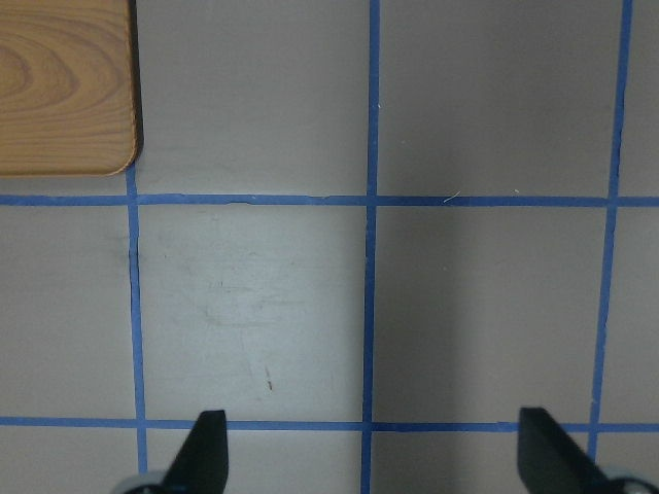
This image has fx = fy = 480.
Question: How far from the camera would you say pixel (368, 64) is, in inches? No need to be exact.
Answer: 18 inches

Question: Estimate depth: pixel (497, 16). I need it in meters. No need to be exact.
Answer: 0.46 meters

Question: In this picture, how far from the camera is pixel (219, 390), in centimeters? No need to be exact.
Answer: 50 centimeters

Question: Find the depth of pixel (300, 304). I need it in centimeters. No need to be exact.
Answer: 49 centimeters

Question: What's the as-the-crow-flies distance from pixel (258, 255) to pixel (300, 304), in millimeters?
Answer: 65 millimeters

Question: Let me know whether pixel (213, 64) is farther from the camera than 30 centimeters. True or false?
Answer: True

